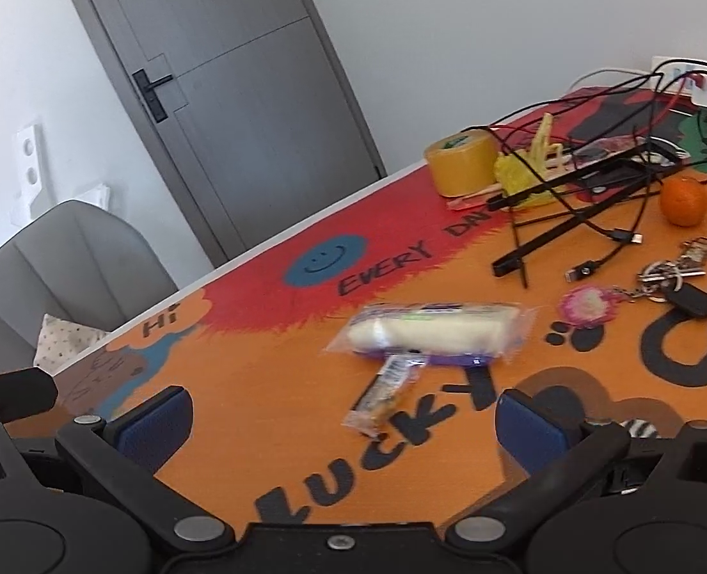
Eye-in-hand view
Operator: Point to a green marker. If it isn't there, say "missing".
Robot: missing
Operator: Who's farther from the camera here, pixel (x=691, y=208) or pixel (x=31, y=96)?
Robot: pixel (x=31, y=96)
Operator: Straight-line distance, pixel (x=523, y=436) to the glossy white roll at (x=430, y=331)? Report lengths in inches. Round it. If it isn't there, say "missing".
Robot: 7 inches
